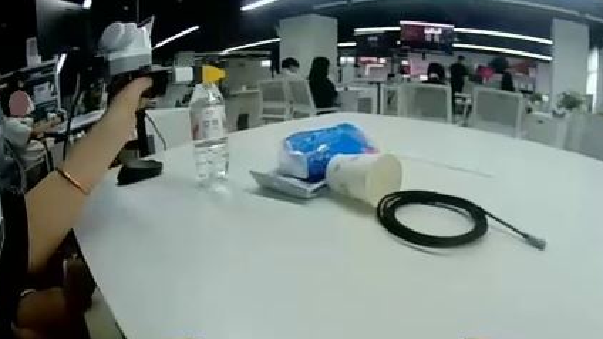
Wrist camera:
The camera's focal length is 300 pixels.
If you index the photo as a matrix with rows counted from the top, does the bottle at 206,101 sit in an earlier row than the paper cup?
yes

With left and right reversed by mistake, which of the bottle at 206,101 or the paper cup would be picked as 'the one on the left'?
the paper cup

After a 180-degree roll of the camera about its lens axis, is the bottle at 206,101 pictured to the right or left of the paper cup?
right

